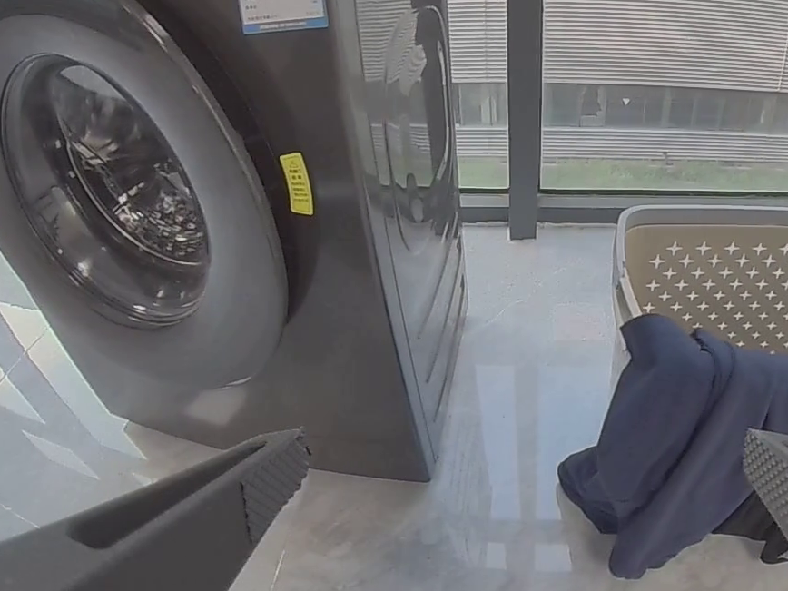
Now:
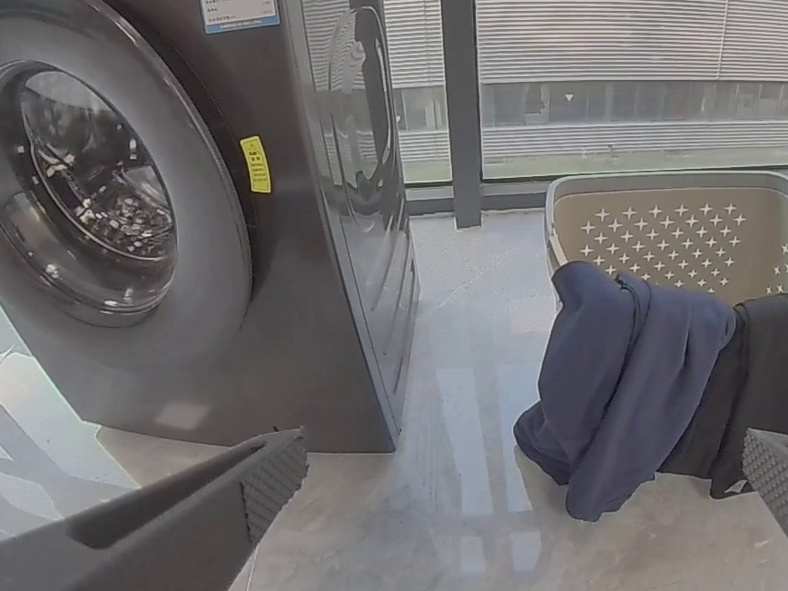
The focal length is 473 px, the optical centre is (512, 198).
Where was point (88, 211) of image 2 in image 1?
[123, 209]
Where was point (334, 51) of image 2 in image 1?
[391, 51]
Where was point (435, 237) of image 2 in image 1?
[486, 248]
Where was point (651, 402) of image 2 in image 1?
[717, 472]
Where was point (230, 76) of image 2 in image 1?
[269, 79]
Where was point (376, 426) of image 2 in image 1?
[410, 450]
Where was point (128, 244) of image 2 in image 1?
[163, 245]
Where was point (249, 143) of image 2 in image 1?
[288, 160]
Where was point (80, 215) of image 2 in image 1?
[115, 212]
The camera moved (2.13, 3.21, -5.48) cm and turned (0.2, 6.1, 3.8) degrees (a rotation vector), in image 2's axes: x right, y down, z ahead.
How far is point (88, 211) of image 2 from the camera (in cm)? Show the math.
In image 1: (123, 209)
Lens distortion: too large to triangulate
Estimated depth ≈ 47.9 cm
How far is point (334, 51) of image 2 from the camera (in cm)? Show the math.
In image 1: (391, 51)
Lens distortion: too large to triangulate
Estimated depth ≈ 44.6 cm
